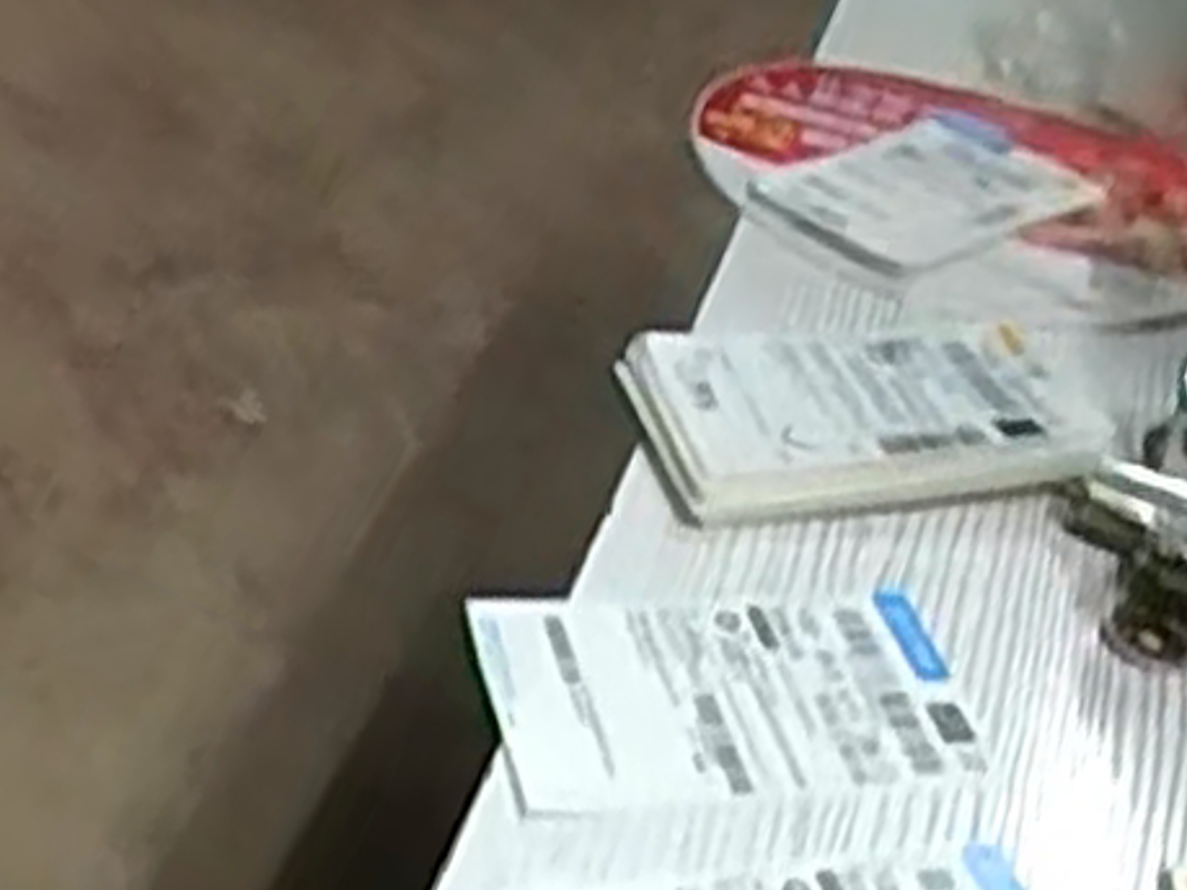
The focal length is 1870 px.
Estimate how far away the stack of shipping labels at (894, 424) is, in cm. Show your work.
Edge pixels: (643, 430), (1111, 421)
True size ≈ 15.1 cm
Size in pixels = √((1111 − 643)² + (430 − 421)²) = 468 px
Distance from the camera = focal length × true size ÷ size in pixels = 1870 × 15.1 ÷ 468 = 60.3 cm
